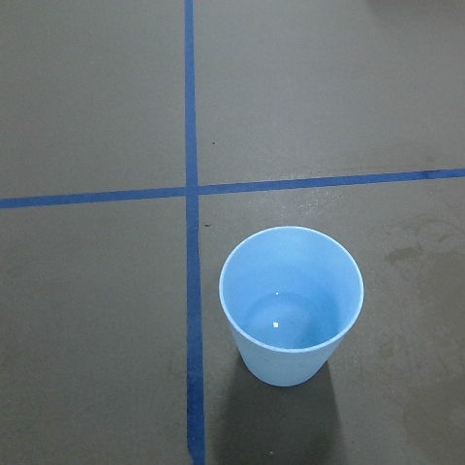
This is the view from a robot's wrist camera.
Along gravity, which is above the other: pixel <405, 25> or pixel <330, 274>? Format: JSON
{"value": "pixel <330, 274>"}

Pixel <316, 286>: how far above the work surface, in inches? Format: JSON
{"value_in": 1.5}

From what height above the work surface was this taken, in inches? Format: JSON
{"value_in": 11.5}

